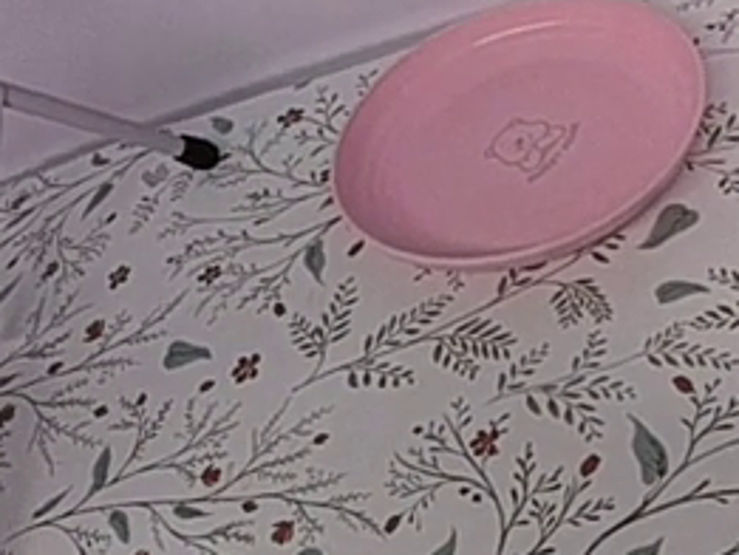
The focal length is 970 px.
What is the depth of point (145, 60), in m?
0.634
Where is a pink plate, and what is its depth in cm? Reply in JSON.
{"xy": [533, 123], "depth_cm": 50.1}
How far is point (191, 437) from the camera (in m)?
0.457
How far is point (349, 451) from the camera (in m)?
0.420
